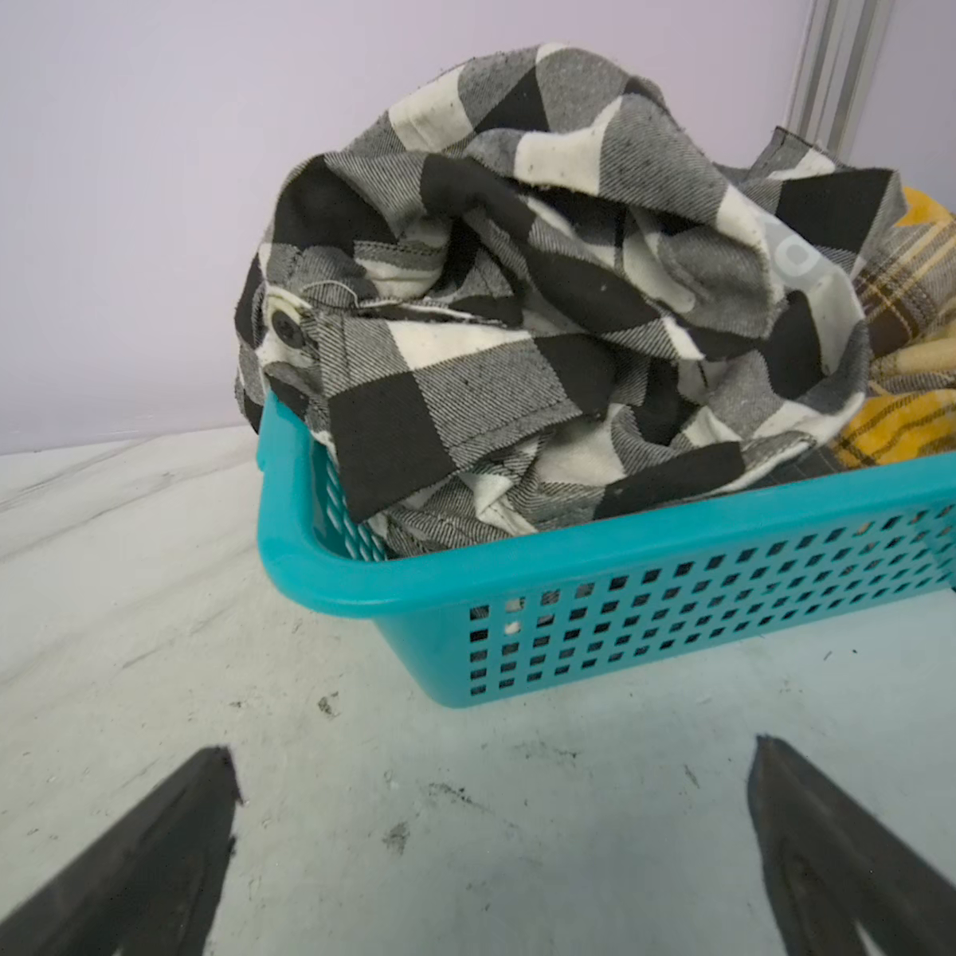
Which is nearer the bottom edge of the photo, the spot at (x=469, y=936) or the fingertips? the spot at (x=469, y=936)
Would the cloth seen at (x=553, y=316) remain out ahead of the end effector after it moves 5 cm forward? yes
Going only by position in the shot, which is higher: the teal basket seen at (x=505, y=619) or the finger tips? the teal basket seen at (x=505, y=619)
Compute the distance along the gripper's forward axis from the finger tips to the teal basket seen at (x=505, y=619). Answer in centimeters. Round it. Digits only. 6
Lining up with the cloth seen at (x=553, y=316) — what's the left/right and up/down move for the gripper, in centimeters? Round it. right by 2 / up by 5
